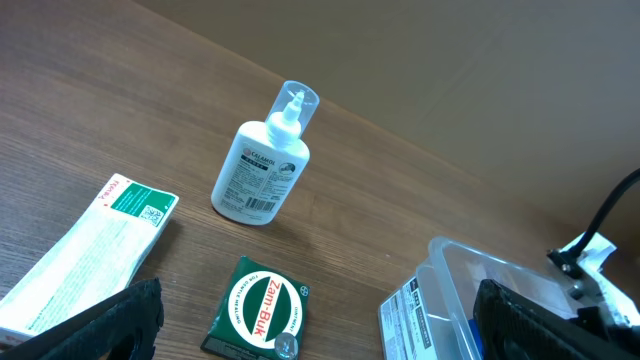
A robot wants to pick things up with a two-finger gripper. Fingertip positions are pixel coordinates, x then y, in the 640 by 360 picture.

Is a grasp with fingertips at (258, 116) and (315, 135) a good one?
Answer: Yes

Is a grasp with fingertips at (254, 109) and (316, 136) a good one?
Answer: Yes

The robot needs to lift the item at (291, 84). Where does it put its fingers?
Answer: [[240, 108], [329, 141]]

